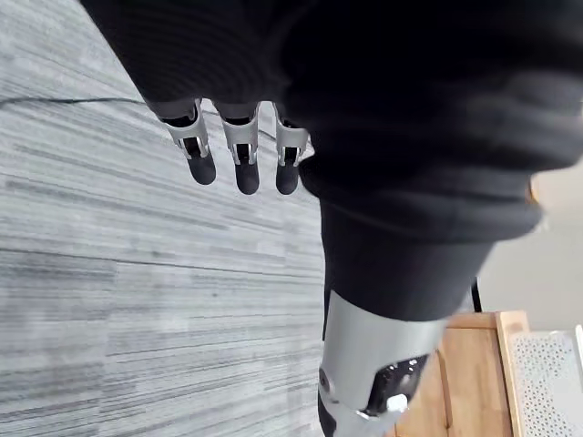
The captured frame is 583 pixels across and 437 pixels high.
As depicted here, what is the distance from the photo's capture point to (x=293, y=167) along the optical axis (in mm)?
168

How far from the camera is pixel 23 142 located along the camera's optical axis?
453mm

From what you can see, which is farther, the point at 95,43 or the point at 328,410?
the point at 95,43

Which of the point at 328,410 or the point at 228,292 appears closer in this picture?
the point at 328,410

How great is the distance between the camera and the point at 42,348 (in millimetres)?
423

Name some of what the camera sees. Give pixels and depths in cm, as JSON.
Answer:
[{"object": "nightstand", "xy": [474, 365], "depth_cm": 80.2}]

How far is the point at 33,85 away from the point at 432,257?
2.266ft

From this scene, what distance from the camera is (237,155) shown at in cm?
17.3

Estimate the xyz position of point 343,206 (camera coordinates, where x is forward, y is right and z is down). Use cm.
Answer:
(6.4, 1.1, -0.5)

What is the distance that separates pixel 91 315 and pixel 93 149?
0.994 feet

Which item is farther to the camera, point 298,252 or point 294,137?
point 298,252

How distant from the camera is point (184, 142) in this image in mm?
143

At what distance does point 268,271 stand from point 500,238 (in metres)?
0.723

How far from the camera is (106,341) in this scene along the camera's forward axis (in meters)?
0.480

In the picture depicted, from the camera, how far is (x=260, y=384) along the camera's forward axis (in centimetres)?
69.0

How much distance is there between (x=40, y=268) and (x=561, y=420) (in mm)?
1159

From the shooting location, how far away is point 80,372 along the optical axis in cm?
44.9

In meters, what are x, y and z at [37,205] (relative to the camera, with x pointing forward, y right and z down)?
(0.452, -0.427, -0.036)
